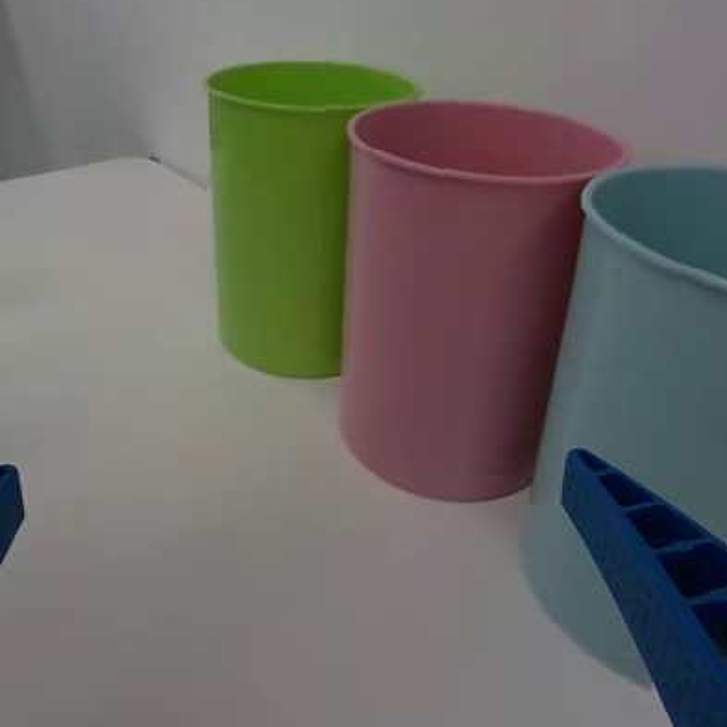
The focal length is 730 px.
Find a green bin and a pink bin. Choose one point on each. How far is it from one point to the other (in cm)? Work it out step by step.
Green bin: at (278, 154), depth ≈ 50.5 cm
Pink bin: at (463, 254), depth ≈ 39.3 cm
Difference in the image plane ≈ 12.4 cm
Depth difference = 50.5 - 39.3 = 11.2 cm
Total distance = √(difference in the image plane² + depth difference²) = √(12.4² + 11.2²) = 16.7 cm
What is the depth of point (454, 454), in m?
0.45
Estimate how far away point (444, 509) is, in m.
0.46
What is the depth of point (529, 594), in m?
0.41
